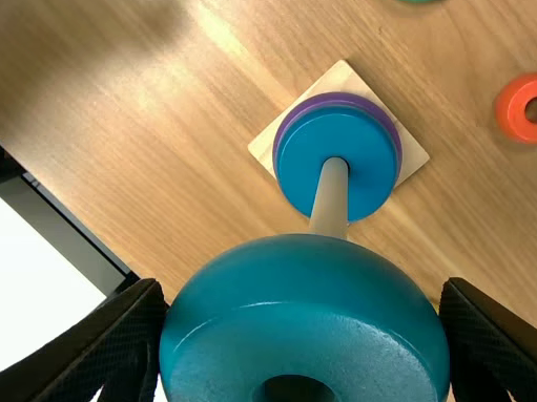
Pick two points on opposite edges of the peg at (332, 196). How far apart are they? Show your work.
Actual span ≈ 1.4 cm
Endpoints: (315, 193), (347, 199)
Span in pixels = √((347 − 315)² + (199 − 193)²) = 33 px
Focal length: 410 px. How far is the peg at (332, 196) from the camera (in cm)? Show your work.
Distance = focal length × actual span ÷ span in pixels = 410 × 1.4 ÷ 33 = 17.4 cm
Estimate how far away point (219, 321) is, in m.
0.08
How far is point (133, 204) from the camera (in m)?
0.30
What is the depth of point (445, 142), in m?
0.27
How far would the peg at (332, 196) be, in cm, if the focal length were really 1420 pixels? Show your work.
Distance = focal length × actual span ÷ span in pixels = 1420 × 1.4 ÷ 33 = 60.2 cm
